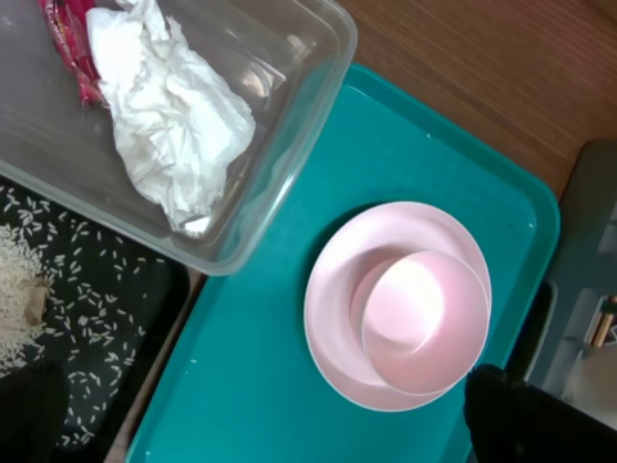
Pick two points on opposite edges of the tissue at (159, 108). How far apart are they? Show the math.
True span ≈ 14.0 cm
Edge pixels: (88, 25), (224, 184)
Apparent span = √((224 - 88)² + (184 - 25)²) = 209 px
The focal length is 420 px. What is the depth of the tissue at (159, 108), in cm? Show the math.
Distance = focal length × true span / apparent span = 420 × 14.0 / 209 = 28.1 cm
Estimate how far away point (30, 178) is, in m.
0.225
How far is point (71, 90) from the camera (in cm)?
31.2
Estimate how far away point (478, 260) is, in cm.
39.4
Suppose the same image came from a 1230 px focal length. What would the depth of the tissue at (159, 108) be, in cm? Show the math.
Distance = focal length × true span / apparent span = 1230 × 14.0 / 209 = 82.4 cm
